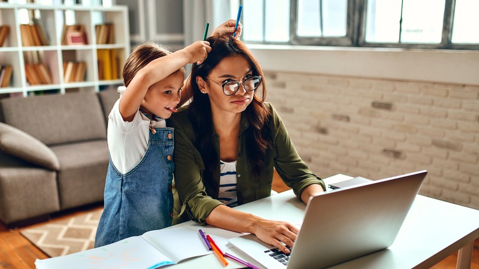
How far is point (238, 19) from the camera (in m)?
1.53
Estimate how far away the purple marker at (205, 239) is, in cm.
122.3
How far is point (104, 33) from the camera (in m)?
4.54
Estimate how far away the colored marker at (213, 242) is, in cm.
119.8
